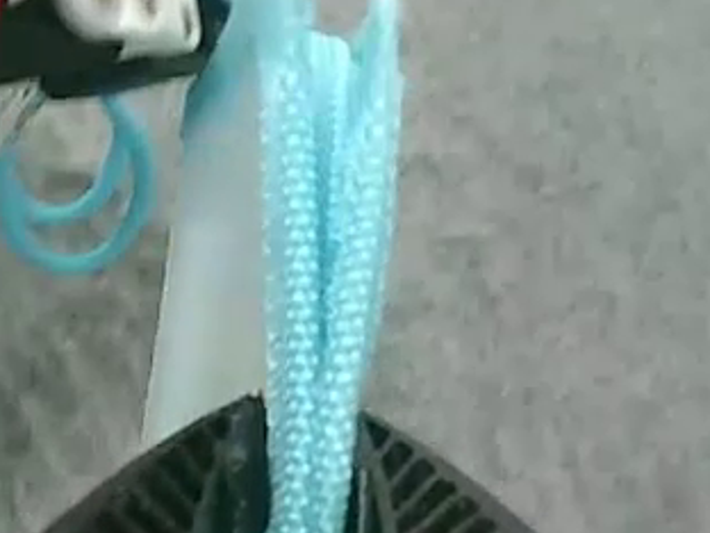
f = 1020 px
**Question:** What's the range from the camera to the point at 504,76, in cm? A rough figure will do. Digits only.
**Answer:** 43

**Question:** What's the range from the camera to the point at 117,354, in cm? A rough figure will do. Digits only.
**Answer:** 31

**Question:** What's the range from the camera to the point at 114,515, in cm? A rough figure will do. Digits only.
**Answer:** 10

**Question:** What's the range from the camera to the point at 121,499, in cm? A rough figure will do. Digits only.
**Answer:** 10

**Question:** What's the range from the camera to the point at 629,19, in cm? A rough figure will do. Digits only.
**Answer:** 49

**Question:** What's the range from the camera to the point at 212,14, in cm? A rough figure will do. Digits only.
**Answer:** 21

